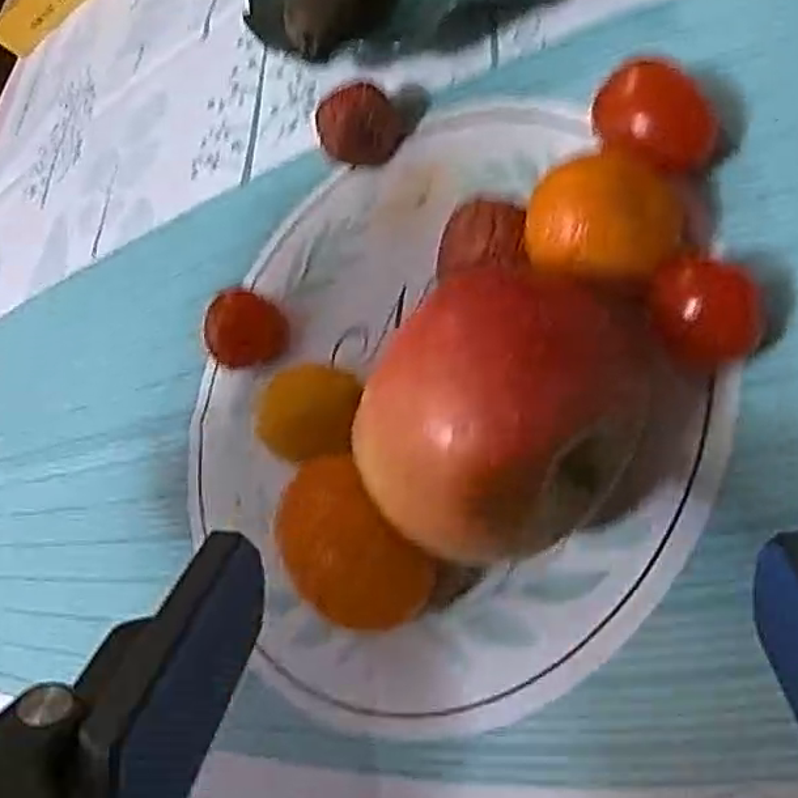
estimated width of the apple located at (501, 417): 6 cm
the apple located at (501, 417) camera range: 15 cm
